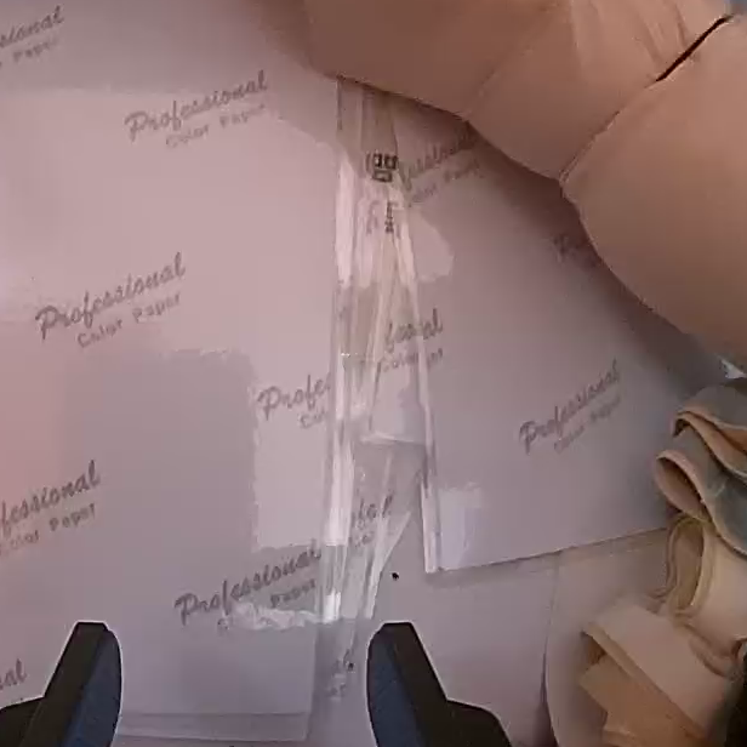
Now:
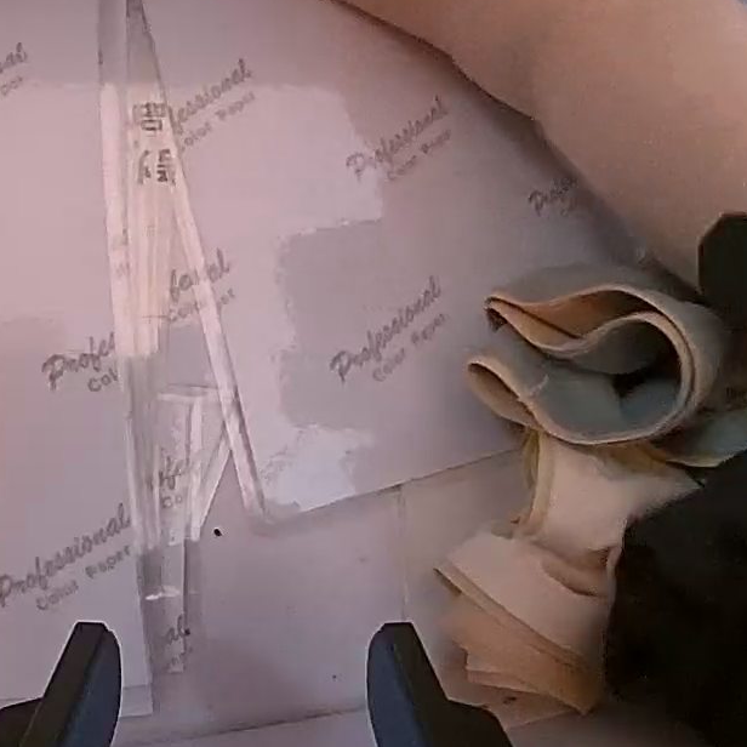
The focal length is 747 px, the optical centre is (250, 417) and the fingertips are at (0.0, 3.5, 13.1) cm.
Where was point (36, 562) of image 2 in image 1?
[224, 584]
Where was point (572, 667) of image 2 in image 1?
[695, 738]
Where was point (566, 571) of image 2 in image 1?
[707, 653]
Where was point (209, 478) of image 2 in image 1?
[396, 523]
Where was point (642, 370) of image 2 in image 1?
out of view
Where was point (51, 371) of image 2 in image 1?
[266, 402]
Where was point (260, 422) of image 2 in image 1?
[448, 476]
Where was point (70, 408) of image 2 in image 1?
[280, 440]
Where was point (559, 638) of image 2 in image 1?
[690, 710]
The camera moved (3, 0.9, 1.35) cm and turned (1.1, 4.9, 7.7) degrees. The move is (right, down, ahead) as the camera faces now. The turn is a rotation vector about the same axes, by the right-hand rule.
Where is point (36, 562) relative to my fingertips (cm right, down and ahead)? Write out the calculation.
Match in image 1: (224, 584)
Lens distortion: small
Without the rotation = (224, 584) rotated by (-1.1, -4.9, -7.7) degrees = (184, 606)
Shift in x = 184 - 36 = 148 px
Pixels from centre = 184 - 250 = -66 px
Depth = (focal length × move right - pixels from centre × move ahead) / shift = (747 × 3 - (-66) × 1.35) / 148 = (2241 - (-89.1)) / 148 = 2330.1 / 148 = 15.7 cm
Right of the camera ≈ -4.7 cm
Down from the camera ≈ 3.2 cm
Offset = (right, down, depth) - fingertips = (-4.7, 3.2, 15.7) - (0.0, 3.5, 13.1) = (-4.7, -0.3, 2.6) cm
Is that point where the fingertips would close? no
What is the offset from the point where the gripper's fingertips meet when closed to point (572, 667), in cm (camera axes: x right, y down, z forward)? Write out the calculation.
Match in image 1: (695, 738)
Lens distortion: too large to triangulate
Estimated depth ≈ 14.7 cm
Right of the camera ≈ 7.1 cm
Down from the camera ≈ 5.5 cm
Offset = (right, down, depth) - fingertips = (7.1, 5.5, 14.7) - (0.0, 3.5, 13.1) = (7.1, 2.0, 1.6) cm
Is that point where the fingertips would close? no
